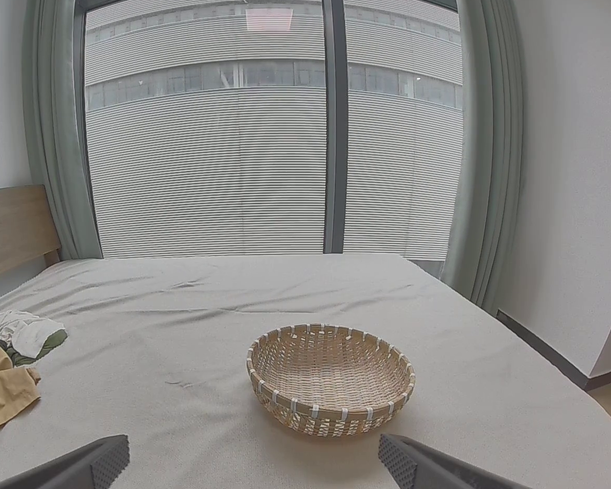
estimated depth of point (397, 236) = 155 cm
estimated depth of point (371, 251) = 154 cm
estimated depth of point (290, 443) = 32 cm
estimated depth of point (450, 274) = 152 cm
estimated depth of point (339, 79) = 132 cm
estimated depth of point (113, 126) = 128 cm
